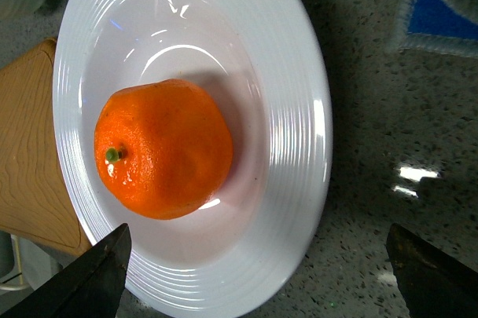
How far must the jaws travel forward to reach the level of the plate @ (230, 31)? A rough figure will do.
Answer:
9 cm
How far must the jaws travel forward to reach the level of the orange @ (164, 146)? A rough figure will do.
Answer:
5 cm
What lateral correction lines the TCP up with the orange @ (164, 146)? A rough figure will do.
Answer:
4 cm left
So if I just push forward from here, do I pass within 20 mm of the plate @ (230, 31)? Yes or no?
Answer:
no
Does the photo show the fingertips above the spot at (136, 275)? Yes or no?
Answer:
yes
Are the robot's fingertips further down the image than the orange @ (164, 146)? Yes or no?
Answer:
yes
